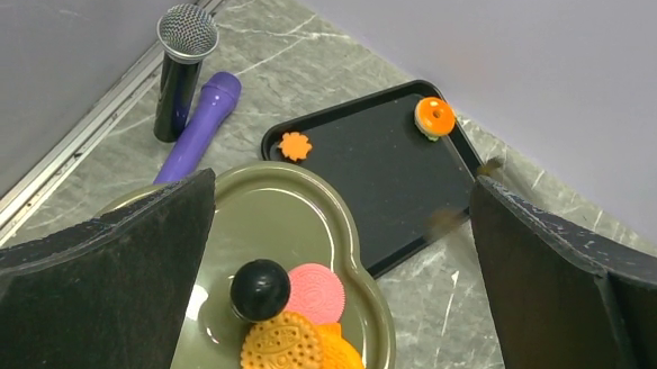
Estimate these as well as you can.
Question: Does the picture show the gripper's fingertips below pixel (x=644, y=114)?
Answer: Yes

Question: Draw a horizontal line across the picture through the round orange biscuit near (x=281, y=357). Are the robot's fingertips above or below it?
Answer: Above

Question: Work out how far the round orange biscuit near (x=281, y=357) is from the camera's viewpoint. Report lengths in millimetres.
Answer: About 250 mm

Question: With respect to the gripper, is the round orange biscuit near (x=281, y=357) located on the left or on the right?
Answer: Left

